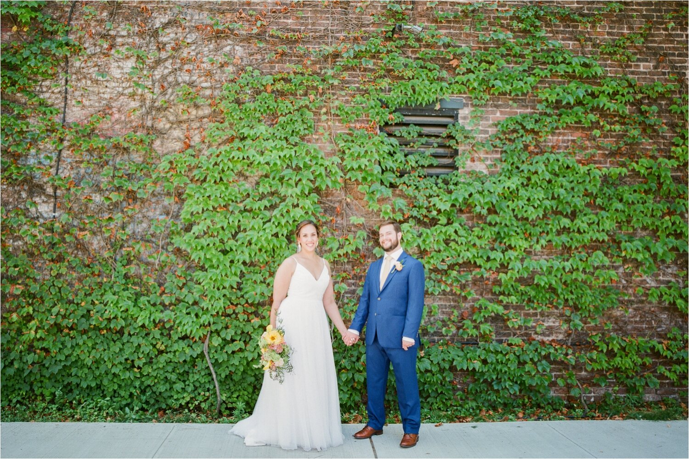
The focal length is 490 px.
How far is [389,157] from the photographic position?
5.27 meters

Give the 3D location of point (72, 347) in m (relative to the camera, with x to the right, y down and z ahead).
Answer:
(-2.82, 1.22, 5.08)

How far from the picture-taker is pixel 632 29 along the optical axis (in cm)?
559

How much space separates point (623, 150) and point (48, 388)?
21.9 feet

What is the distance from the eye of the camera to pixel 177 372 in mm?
5043

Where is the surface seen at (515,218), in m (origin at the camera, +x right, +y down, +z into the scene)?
(1.86, -0.12, 5.35)

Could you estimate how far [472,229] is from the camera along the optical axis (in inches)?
210

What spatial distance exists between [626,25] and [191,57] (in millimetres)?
4931

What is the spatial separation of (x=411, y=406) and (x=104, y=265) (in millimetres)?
3468

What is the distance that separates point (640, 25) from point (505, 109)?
6.05 ft

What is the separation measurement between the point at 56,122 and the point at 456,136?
435 centimetres

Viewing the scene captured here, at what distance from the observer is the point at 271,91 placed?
17.5 feet

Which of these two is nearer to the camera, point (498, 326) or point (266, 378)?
point (266, 378)

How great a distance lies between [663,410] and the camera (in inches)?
206

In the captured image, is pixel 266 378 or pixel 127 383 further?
pixel 127 383

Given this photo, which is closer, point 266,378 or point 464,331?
point 266,378

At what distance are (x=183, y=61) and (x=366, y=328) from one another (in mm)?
3552

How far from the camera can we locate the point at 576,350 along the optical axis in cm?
538

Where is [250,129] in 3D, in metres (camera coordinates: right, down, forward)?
(-1.01, -1.07, 5.25)

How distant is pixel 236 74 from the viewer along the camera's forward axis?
538cm

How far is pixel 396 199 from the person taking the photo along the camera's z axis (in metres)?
5.27
